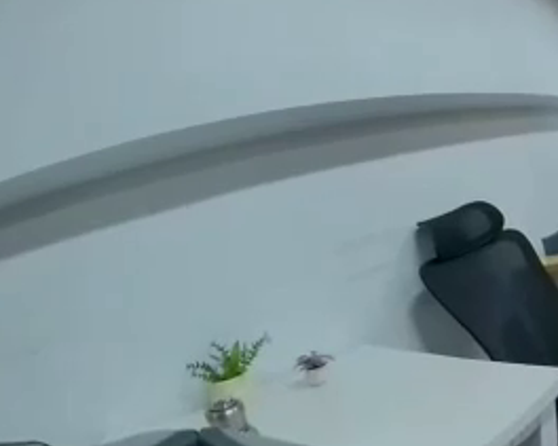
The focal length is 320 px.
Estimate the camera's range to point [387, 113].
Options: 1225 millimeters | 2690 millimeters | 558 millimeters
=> 1225 millimeters
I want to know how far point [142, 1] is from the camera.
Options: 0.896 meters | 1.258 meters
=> 0.896 meters
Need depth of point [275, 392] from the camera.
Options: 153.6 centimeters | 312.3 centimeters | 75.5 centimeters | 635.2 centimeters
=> 75.5 centimeters
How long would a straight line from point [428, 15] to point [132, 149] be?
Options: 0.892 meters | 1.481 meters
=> 1.481 meters
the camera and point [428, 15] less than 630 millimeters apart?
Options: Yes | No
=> No
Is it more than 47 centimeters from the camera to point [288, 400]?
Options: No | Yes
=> Yes
